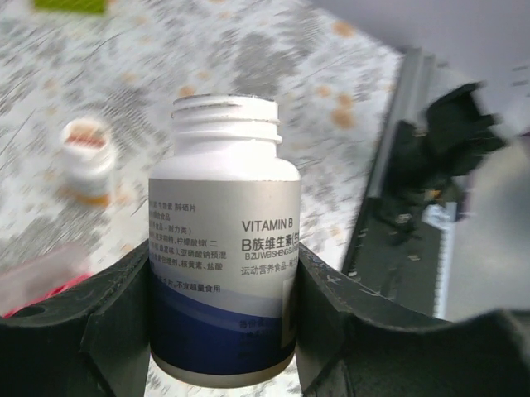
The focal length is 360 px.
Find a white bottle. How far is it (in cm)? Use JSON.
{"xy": [223, 186], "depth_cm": 9.5}
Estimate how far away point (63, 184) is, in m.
0.390
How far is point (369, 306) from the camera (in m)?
0.078
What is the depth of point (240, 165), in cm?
9.8
